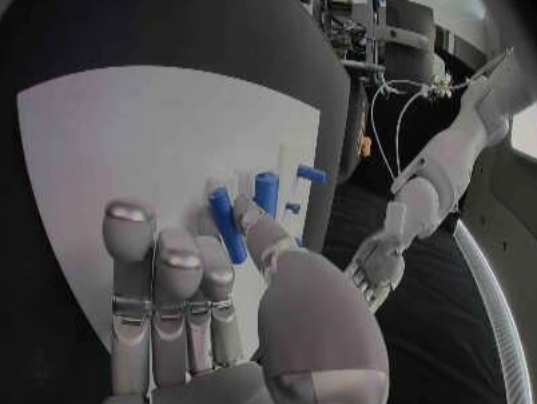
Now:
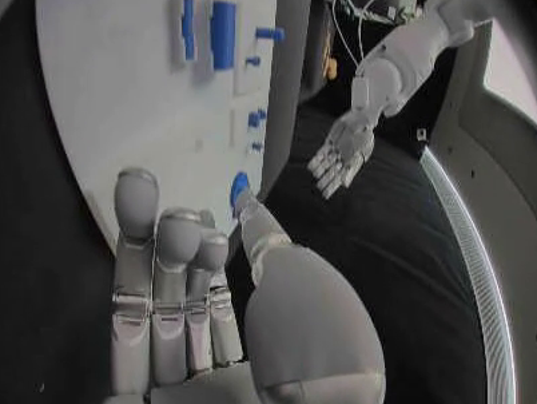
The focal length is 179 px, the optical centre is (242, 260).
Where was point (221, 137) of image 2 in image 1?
[254, 283]
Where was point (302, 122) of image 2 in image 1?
[337, 201]
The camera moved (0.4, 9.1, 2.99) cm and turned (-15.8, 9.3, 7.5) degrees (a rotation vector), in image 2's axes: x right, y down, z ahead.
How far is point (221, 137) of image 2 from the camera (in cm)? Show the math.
Same point in image 1: (254, 283)
Lens distortion: too large to triangulate
Depth ≈ 22.2 cm
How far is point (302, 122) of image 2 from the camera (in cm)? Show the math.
Same point in image 1: (337, 201)
Lens distortion: too large to triangulate
Depth ≈ 186.4 cm
